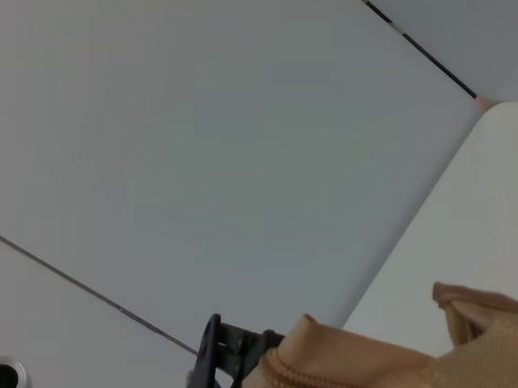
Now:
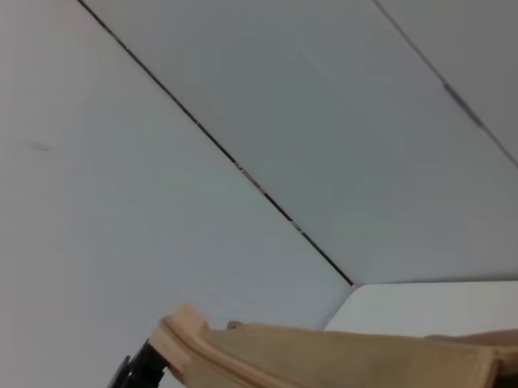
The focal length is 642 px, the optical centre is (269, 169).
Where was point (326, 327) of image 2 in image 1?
[454, 159]
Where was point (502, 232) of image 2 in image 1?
out of view
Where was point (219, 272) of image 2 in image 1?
[321, 110]
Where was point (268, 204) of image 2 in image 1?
[373, 16]
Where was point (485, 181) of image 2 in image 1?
out of view
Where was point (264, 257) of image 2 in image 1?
[373, 85]
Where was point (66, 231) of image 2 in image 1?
[133, 83]
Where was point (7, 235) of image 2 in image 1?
[65, 96]
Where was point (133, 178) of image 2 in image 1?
[202, 4]
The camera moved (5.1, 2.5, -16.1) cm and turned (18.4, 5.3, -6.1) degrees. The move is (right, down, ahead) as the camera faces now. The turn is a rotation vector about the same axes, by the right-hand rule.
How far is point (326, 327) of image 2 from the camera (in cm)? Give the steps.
Same point in image 1: (454, 159)
Lens distortion: small
With the camera's turn undone = (454, 159) rotated by (-18.4, -5.3, 6.1) degrees = (387, 387)
Shift in x = 387 - 326 = 61 px
Pixels from centre = 387 - 269 = 118 px
Depth = (focal length · move right - pixels from centre · move ahead) / shift = (642 · 5.1 - 118 · (-16.1)) / 61 = (3274.2 - (-1899.8)) / 61 = 5174 / 61 = 84.8 cm
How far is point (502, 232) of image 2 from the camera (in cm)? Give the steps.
Same point in image 1: out of view, so can't triangulate
Estimated depth ≈ 59.6 cm
